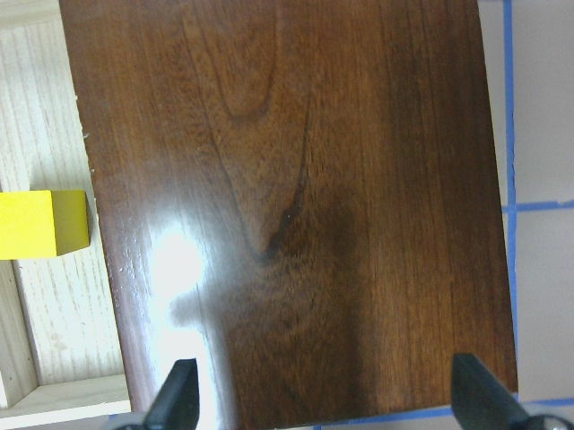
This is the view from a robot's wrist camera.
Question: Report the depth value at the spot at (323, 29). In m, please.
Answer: 0.260

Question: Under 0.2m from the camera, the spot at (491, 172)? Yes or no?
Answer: No.

